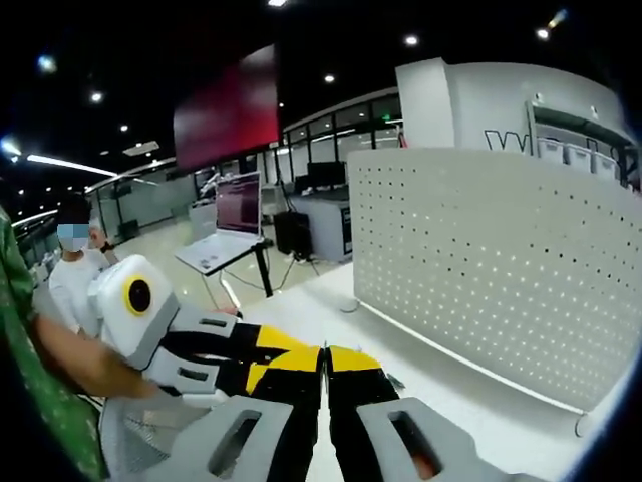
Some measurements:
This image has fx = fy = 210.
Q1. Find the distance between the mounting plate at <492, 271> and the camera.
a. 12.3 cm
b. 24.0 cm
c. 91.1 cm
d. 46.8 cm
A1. b

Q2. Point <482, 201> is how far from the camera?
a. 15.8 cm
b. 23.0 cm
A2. b

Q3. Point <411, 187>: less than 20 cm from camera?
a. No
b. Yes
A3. a

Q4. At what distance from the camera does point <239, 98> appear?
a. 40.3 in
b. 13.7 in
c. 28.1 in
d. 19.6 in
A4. d

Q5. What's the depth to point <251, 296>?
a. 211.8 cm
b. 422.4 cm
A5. a

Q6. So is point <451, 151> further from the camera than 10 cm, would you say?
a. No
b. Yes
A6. b

